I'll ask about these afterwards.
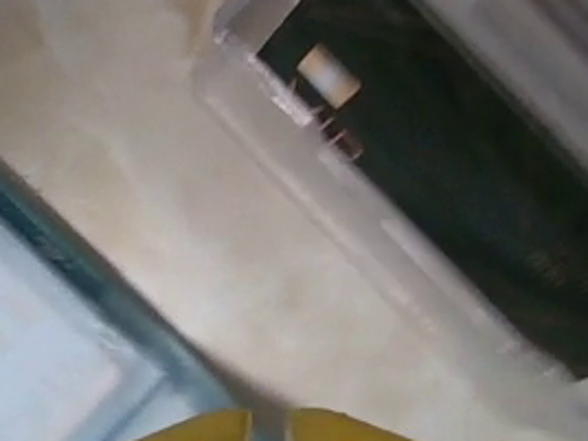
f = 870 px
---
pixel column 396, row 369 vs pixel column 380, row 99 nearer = pixel column 380, row 99
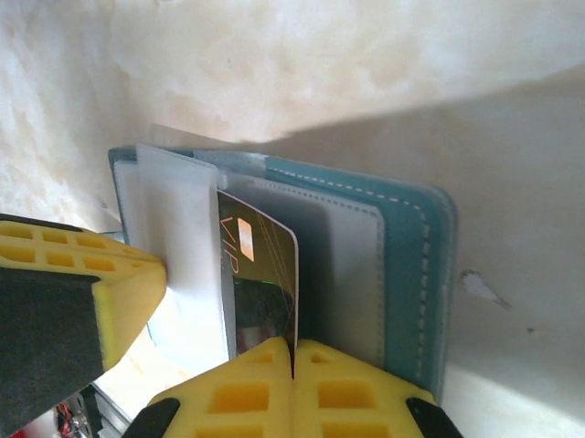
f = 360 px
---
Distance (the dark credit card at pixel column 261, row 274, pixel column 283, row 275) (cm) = 1.2
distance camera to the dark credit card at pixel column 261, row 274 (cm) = 10.7
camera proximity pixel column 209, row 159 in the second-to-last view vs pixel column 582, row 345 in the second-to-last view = pixel column 582, row 345 in the second-to-last view
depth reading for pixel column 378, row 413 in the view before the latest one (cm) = 19.7
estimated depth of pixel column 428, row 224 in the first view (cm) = 16.4
